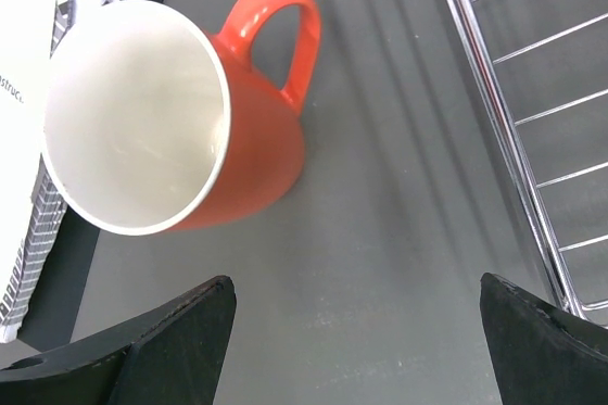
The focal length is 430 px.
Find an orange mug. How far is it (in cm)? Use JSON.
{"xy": [169, 135], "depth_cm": 21.8}
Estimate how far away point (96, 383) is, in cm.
7.3
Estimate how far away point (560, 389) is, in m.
0.09
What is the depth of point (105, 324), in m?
0.28
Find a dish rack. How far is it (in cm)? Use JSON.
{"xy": [594, 129], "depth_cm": 20.4}
